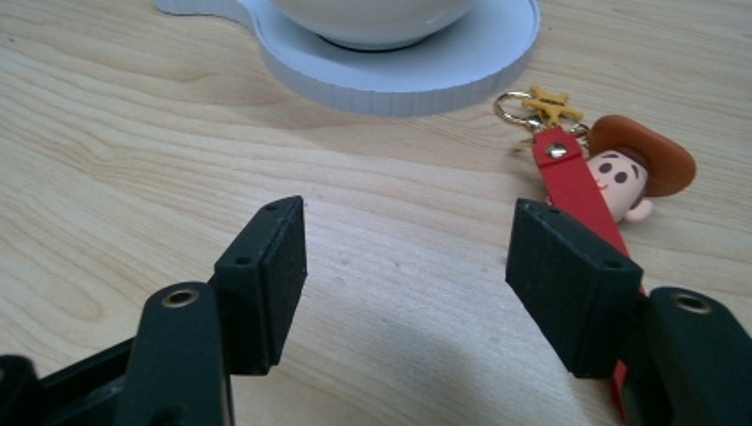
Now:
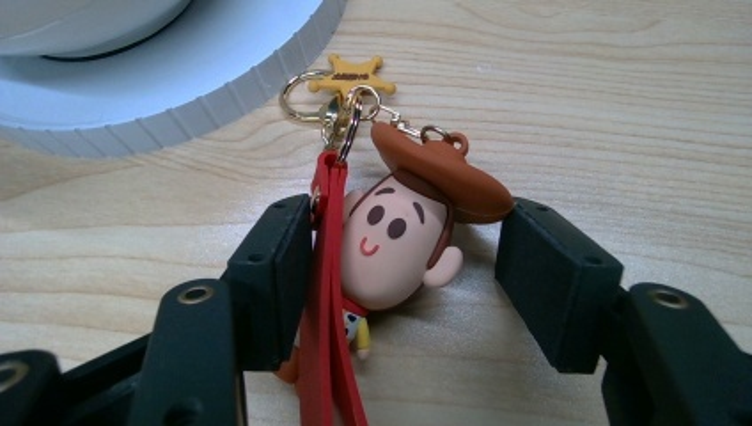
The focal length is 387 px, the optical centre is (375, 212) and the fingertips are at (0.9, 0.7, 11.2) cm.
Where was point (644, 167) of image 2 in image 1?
out of view
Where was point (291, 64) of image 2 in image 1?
[505, 81]
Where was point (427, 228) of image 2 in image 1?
[638, 182]
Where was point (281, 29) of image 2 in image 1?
[495, 60]
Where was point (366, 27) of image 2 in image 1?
[548, 67]
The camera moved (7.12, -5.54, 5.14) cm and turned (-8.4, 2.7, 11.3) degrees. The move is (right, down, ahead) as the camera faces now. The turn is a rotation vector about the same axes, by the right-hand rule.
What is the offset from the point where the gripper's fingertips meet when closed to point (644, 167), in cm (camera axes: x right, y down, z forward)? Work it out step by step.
Match in image 1: out of view, so can't triangulate
Depth ≈ 12.0 cm
Right of the camera = (x - centre x) × depth / focal length = (644 - 375) × 12.0 / 387 = 8.3 cm
Down from the camera = (y - centre y) × depth / focal length = (167 - 212) × 12.0 / 387 = -1.4 cm
From the fingertips = (right, down, depth) - fingertips = (8.3, -1.4, 12.0) - (0.9, 0.7, 11.2) = (7.4, -2.1, 0.8) cm
If I closed now, would that point be between the fingertips? no
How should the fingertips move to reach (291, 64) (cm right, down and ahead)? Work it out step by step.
Match in image 1: (505, 81)
Lens distortion: small
Without the rotation = (505, 81) rotated by (8.4, -2.7, -11.3) degrees = (458, -7)
Shift in x = 458 - 291 = 167 px
Pixels from centre = 458 - 375 = 83 px
Depth = (focal length × move right - pixels from centre × move ahead) / shift = (387 × 7.12 - 83 × 5.14) / 167 = (2755.44 - 426.62) / 167 = 2328.82 / 167 = 13.9 cm
Right of the camera = (x - centre x) × depth / focal length = (291 - 375) × 13.9 / 387 = -3.0 cm
Down from the camera = (y - centre y) × depth / focal length = (64 - 212) × 13.9 / 387 = -5.3 cm
From the fingertips = (right, down, depth) - fingertips = (-3.0, -5.3, 13.9) - (0.9, 0.7, 11.2) = (-3.9, -6.0, 2.7) cm
If I closed now, would that point be between the fingertips? no
